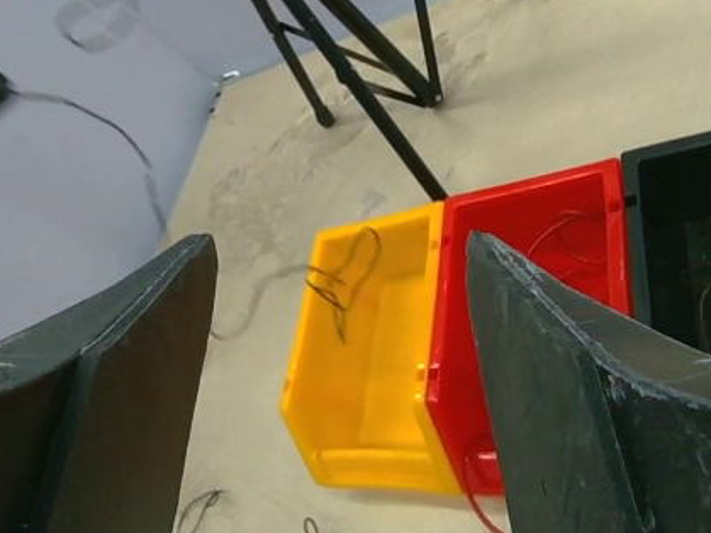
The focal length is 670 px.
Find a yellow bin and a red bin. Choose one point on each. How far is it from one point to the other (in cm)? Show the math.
Yellow bin: at (353, 408), depth ≈ 50.2 cm
Red bin: at (560, 218), depth ≈ 42.9 cm
Gap across the image ≈ 19.9 cm
Depth gap = 50.2 - 42.9 = 7.3 cm
Distance = √(gap across the image² + depth gap²) = √(19.9² + 7.3²) = 21.2 cm
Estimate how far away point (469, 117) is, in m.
0.60
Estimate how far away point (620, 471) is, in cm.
6.6
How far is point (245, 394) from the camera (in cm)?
60.7
